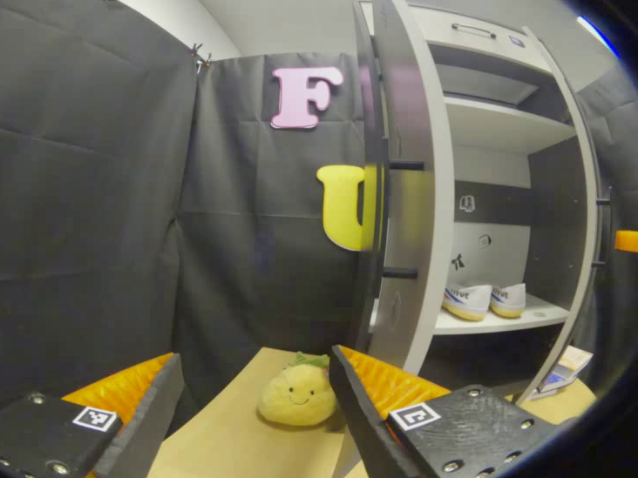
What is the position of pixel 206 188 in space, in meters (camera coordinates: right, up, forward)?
(-0.413, 0.213, 0.951)

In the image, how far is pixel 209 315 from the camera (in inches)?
37.72

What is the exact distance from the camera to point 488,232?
2.538ft

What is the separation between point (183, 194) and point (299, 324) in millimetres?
714

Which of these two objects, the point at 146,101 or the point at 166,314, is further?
the point at 166,314

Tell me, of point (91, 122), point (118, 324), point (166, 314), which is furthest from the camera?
point (166, 314)

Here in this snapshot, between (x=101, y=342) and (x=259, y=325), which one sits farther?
(x=259, y=325)

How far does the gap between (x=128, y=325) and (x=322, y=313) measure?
0.670 m

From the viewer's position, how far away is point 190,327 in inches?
37.76

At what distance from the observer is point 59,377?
424 mm

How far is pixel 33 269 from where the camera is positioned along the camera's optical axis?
0.393 meters

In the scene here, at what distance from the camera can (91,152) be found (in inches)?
20.82

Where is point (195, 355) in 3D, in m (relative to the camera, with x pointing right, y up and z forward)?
(-0.466, -0.553, 0.958)

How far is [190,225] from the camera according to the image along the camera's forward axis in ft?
3.138

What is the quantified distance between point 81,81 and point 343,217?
0.953 m

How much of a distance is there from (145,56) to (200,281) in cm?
98.7

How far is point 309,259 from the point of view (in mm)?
959

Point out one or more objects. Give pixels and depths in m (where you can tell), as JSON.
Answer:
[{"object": "shoe cabinet", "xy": [502, 130]}, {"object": "plush toy", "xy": [298, 394], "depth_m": 0.558}, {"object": "table", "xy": [238, 461]}]
